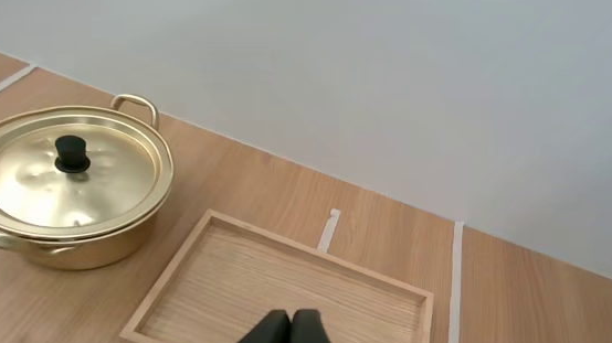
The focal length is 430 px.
Q1. How long is the black knob at (73, 154) at its longest point?
A1. 3.3 centimetres

Q2. How far off is the wooden tray at (285, 297) from whoever took this picture?
A2. 43.2 centimetres

